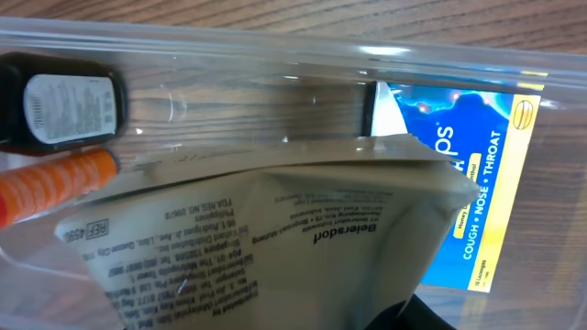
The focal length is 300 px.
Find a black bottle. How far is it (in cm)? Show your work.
Position in the image: (63, 104)
Opposite edges: (64, 59), (64, 149)
Apparent span = 149 - 59 = 90 px
Real span ~ 5.0 cm
Distance from the camera = focal length * real span / apparent span = 300 * 5.0 / 90 = 16.7 cm
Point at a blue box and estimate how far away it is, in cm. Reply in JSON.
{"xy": [468, 165], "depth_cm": 15.5}
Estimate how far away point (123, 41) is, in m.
0.198
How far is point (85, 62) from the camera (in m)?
0.178
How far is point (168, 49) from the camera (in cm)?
19.5
